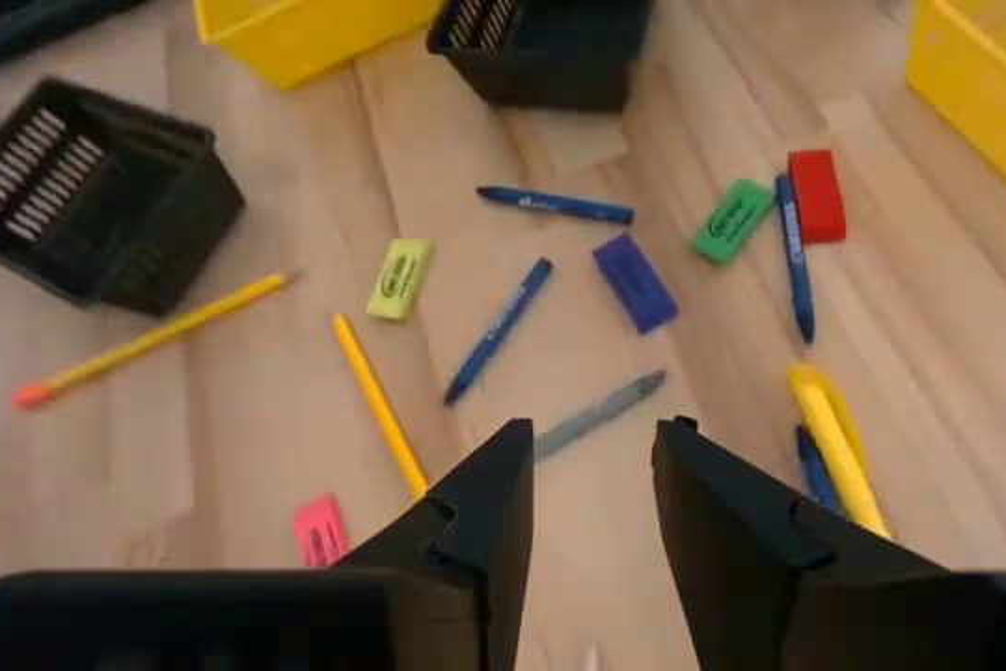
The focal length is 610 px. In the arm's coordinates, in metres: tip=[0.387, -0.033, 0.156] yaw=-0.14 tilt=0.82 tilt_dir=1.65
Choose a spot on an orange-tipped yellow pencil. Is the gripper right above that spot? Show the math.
Orange-tipped yellow pencil: pixel (45, 390)
Going straight down, the gripper lands at: (657, 544)
Error right in the picture: about -0.336 m
Error up in the picture: about 0.088 m
Picture right, in the arm's axes = (cos(yaw), sin(yaw)) = (cos(-0.14), sin(-0.14)) = (0.990, -0.140)
Picture up, in the arm's axes = (-sin(yaw), cos(yaw)) = (0.140, 0.990)
Move = error right * picture right + error up * picture up = -0.336 * (0.990, -0.140) + 0.088 * (0.140, 0.990) = (-0.320, 0.134) m
Goal = tip + move = (0.387, -0.033) + (-0.320, 0.134) = (0.067, 0.101) m
Length of the move = sqrt((-0.320)^2 + 0.134^2) = 0.347 m
Lined up (within 0.02 m)? 0.347 >= 0.02, so no
